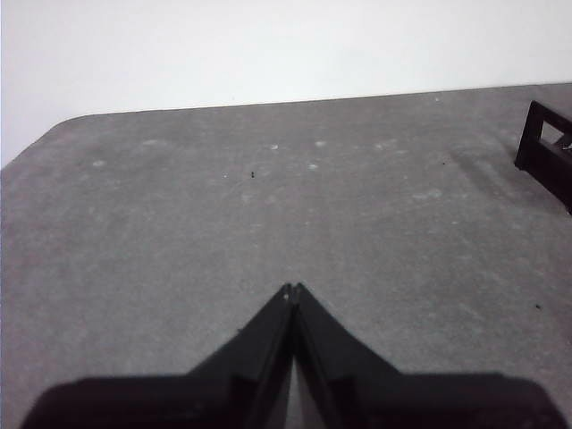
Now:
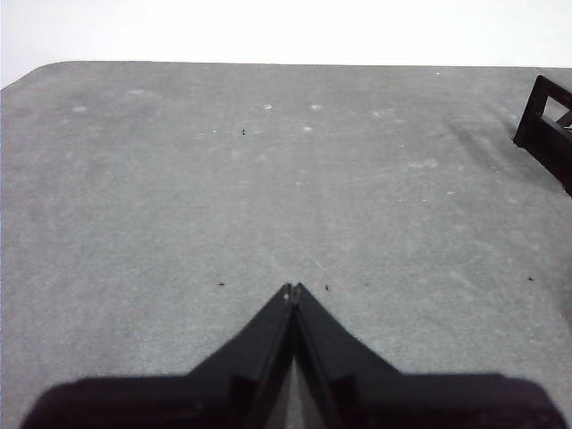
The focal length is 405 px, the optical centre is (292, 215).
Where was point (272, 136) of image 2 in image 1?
[279, 176]
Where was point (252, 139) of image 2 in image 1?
[261, 181]
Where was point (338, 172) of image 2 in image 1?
[344, 209]
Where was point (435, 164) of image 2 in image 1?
[439, 193]
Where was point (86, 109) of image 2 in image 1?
[104, 163]
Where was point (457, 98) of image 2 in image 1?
[457, 124]
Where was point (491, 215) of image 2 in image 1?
[496, 243]
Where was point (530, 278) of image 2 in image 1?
[537, 305]
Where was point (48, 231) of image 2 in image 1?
[76, 287]
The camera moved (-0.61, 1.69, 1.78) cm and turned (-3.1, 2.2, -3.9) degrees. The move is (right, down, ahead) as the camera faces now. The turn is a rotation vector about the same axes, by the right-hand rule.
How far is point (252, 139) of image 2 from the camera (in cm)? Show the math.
Match in image 1: (261, 181)
Lens distortion: small
Corrected for the turn = (261, 181) rotated by (3.1, -2.2, 3.9) degrees = (248, 156)
Shift in y = 156 - 139 = 17 px
Pixels from centre = 156 - 215 = -59 px
Depth = (focal length · move down - pixels from centre · move ahead) / shift = (405 · 1.69 - (-59) · 1.78) / 17 = (684.45 - (-105.02)) / 17 = 789.47 / 17 = 46.4 cm
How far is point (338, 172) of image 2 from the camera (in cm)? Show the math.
Match in image 1: (344, 209)
Lens distortion: small
Corrected for the turn = (344, 209) rotated by (3.1, -2.2, 3.9) degrees = (329, 190)
Shift in y = 190 - 172 = 18 px
Pixels from centre = 190 - 215 = -25 px
Depth = (focal length · move down - pixels from centre · move ahead) / shift = (405 · 1.69 - (-25) · 1.78) / 18 = (684.45 - (-44.5)) / 18 = 728.95 / 18 = 40.5 cm
